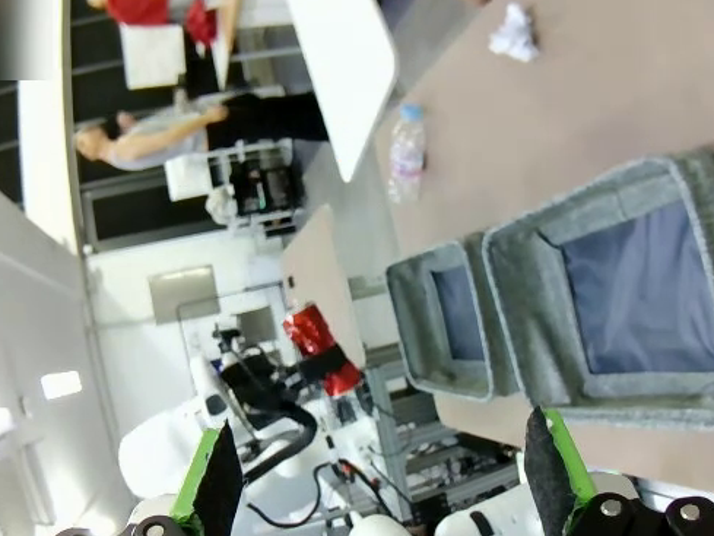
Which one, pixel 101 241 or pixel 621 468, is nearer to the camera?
pixel 621 468

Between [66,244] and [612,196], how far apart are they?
5.433 metres

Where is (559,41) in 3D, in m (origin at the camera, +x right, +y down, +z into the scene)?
(0.221, -0.248, 0.519)

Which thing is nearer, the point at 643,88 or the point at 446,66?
the point at 643,88

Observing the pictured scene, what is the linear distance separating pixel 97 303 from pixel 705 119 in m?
5.975

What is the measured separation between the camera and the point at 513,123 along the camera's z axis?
63.5 centimetres

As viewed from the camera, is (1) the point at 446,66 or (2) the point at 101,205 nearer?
(1) the point at 446,66

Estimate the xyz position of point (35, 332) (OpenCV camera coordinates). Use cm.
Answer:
(-242.0, 46.2, 351.0)

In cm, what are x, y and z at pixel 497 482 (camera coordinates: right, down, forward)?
(57.4, 86.7, 200.4)

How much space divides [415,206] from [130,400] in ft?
17.342

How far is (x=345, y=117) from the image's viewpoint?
156.6 centimetres

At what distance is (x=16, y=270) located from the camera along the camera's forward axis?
337.4cm

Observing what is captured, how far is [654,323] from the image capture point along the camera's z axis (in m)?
0.468

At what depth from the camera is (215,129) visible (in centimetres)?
307.1

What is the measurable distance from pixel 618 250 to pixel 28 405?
11.866 feet

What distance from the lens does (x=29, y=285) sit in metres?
3.612

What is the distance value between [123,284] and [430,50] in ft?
14.722

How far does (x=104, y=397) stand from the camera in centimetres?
503.9

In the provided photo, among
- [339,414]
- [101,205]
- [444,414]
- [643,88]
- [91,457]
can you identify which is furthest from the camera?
[101,205]

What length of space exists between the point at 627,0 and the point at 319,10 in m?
1.386

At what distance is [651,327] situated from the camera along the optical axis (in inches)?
18.62

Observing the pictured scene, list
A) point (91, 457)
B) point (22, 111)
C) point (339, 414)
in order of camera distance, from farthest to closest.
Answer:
point (22, 111), point (91, 457), point (339, 414)

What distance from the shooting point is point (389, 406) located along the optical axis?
1.884 meters
